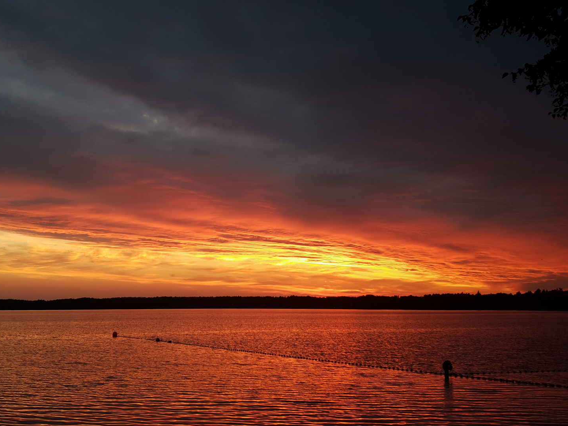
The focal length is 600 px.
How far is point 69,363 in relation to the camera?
1832 inches

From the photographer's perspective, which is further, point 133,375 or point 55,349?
point 55,349

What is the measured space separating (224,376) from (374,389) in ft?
33.9

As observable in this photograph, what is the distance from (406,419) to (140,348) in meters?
46.1

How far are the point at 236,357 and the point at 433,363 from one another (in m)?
16.0

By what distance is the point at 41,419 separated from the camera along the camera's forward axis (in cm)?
2229

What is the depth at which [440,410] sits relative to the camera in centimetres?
2440

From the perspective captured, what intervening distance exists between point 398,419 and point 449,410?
2.92 meters

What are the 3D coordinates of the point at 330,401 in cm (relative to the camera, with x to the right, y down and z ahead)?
(202, 830, 2672)

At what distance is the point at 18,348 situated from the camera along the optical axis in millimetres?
62853

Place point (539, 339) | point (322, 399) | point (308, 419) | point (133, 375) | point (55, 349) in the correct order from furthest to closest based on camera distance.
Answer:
point (539, 339)
point (55, 349)
point (133, 375)
point (322, 399)
point (308, 419)

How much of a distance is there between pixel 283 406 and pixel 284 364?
1985cm

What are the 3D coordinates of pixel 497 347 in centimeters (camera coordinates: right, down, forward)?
(2240, 1426, 6581)

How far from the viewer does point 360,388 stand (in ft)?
102

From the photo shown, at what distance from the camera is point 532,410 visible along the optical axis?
24330mm

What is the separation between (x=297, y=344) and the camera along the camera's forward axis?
71328 mm

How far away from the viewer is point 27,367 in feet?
140

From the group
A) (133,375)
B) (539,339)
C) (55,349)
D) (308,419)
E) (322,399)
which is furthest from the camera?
(539,339)

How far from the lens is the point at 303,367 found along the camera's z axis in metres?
42.3

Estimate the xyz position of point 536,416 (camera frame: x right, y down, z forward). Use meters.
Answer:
(9.19, 7.49, 22.94)

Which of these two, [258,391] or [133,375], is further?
[133,375]

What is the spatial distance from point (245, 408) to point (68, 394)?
989 cm
